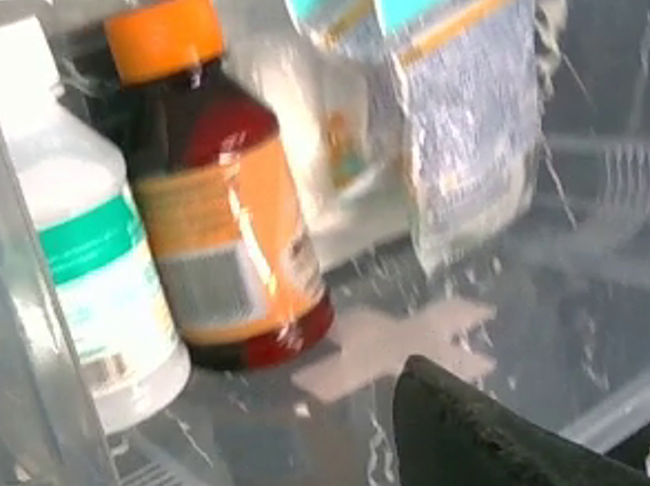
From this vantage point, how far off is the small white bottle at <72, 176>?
I'd estimate 20 centimetres.

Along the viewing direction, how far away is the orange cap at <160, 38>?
The depth is 22 centimetres.

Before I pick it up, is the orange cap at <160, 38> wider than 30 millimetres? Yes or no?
No.

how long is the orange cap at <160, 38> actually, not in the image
It's 3 centimetres long.

